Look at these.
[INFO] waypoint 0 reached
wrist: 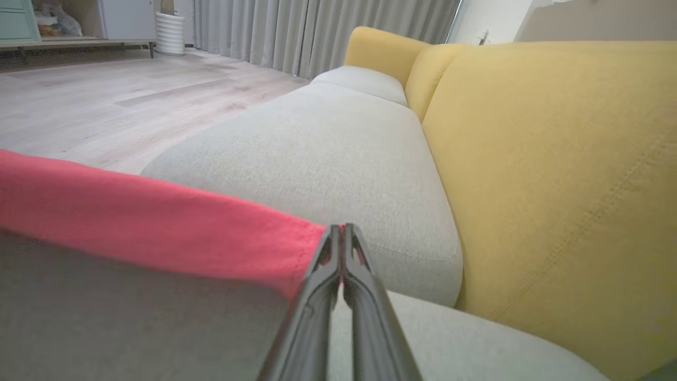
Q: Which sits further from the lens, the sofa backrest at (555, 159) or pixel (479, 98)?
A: Pixel (479, 98).
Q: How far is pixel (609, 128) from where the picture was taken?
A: 26.5 centimeters.
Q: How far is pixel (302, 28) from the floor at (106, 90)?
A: 220.9 centimeters.
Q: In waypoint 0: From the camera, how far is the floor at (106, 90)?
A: 146.3 centimeters.
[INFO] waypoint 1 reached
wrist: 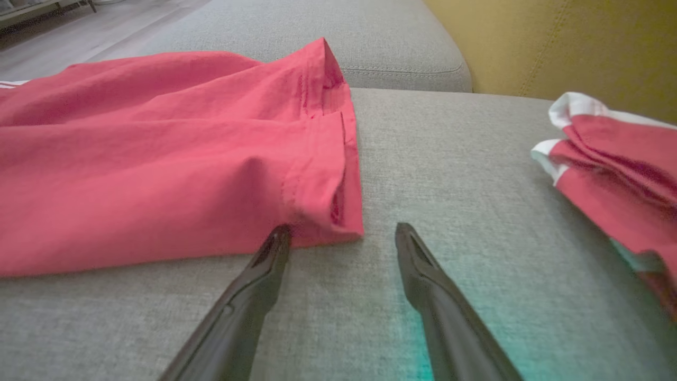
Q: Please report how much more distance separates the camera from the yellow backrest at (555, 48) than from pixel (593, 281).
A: 19.7 centimeters.
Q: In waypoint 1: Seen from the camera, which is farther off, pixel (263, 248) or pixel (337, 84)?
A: Pixel (337, 84).
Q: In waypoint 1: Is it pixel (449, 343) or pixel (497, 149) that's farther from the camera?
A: Pixel (497, 149).
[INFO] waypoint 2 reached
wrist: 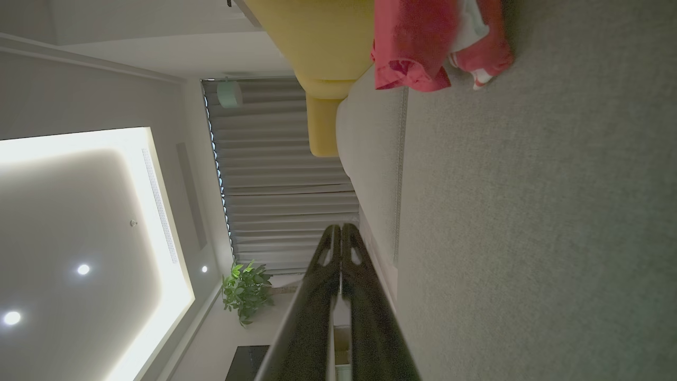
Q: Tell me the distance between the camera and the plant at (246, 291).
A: 334.5 centimeters.
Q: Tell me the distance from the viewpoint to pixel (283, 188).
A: 380.4 centimeters.
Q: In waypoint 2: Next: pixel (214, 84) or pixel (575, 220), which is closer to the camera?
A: Pixel (575, 220).
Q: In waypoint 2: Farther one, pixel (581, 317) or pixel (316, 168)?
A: Pixel (316, 168).
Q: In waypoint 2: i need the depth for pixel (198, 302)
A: 355.7 centimeters.
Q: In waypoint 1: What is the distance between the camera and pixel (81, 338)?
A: 8.0 centimeters.
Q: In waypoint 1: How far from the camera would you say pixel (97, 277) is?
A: 9.4 centimeters.
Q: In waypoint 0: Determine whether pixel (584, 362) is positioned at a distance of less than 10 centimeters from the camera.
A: No.
